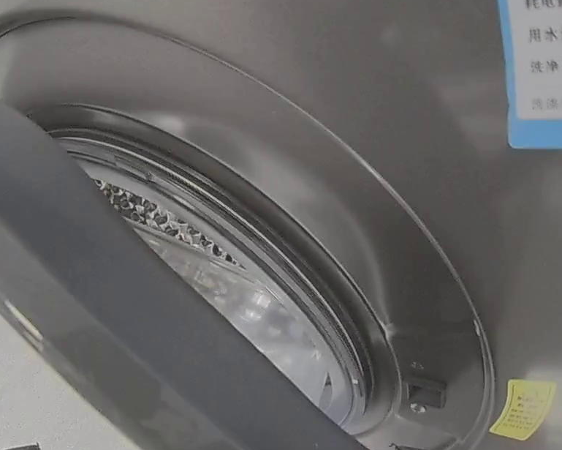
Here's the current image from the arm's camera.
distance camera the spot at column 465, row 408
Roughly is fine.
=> 16 centimeters
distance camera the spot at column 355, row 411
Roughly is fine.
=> 21 centimeters
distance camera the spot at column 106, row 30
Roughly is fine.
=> 10 centimeters
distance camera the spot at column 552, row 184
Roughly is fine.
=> 8 centimeters
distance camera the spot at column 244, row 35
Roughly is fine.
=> 9 centimeters
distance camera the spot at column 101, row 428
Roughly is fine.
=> 74 centimeters
